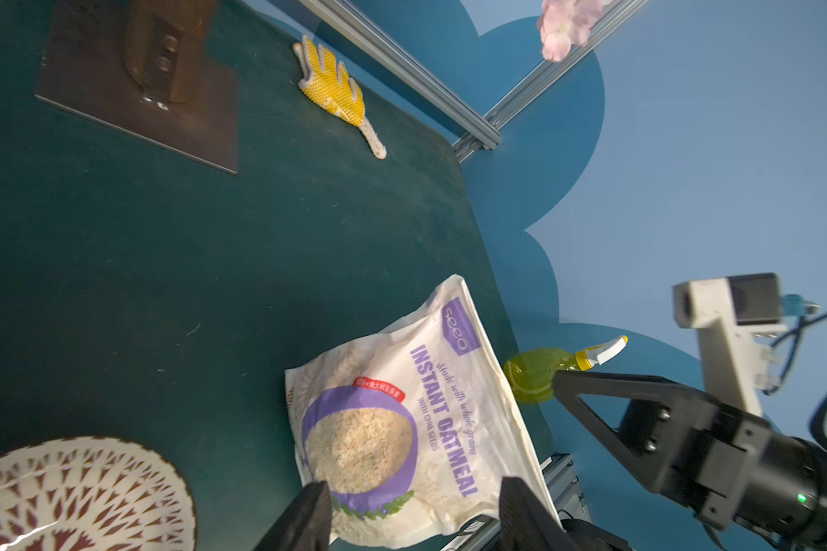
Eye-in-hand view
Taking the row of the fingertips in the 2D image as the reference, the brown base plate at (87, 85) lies above it.
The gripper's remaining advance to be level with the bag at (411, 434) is 8.7 cm.
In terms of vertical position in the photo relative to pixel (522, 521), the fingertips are further up.
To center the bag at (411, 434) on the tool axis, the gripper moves 0.4 cm to the left and 7.9 cm down.
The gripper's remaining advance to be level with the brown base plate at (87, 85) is 24.4 cm.
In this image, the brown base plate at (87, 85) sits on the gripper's left.
